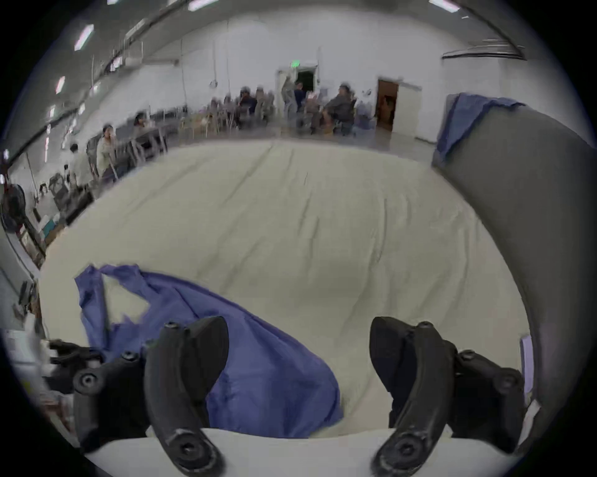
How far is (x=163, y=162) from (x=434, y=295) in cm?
136.5

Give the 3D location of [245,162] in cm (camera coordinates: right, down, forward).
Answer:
(-22.4, -32.3, 68.5)

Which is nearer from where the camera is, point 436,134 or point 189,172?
point 189,172

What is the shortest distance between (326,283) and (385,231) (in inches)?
7.97

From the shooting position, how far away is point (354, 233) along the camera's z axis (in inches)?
14.49

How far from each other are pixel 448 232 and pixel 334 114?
12.723 feet

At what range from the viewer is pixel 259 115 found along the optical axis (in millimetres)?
3744

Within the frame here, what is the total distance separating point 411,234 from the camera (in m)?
0.370

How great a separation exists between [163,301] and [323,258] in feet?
0.971

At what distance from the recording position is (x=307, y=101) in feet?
9.510

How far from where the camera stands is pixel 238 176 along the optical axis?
0.580 m

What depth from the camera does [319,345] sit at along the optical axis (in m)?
0.209

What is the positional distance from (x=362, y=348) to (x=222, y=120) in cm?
567.1

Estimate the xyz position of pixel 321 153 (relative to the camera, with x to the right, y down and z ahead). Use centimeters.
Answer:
(11.2, -41.3, 78.6)

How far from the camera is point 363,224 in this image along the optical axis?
393 millimetres

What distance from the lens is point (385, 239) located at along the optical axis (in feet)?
1.169

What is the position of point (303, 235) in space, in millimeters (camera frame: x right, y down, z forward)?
(11, -7, 363)

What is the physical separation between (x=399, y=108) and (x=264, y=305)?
7316mm

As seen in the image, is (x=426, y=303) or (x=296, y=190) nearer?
(x=426, y=303)

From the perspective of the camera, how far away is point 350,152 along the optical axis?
83.4 centimetres

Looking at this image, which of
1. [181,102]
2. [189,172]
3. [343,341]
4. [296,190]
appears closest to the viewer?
[343,341]

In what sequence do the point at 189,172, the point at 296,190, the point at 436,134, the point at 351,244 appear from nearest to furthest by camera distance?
the point at 351,244
the point at 296,190
the point at 189,172
the point at 436,134

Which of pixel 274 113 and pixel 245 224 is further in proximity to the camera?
pixel 274 113
